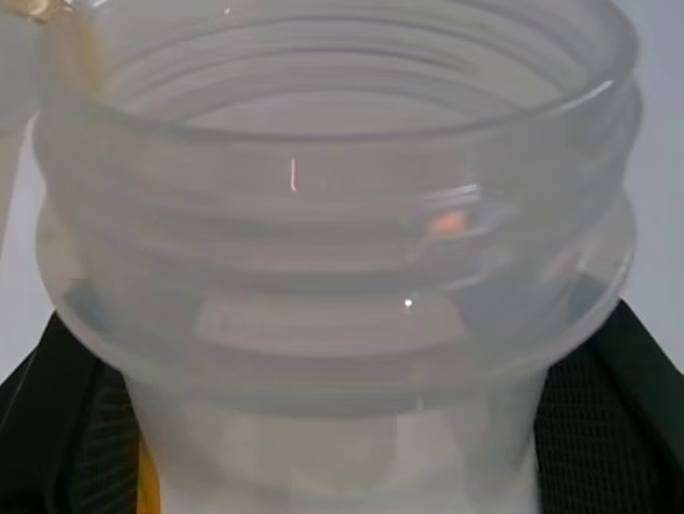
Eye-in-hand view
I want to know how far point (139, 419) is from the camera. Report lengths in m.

0.075 m.

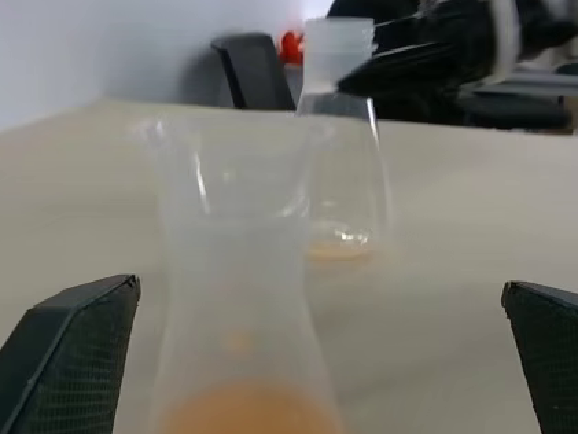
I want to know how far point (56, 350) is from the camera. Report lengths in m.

0.066 m.

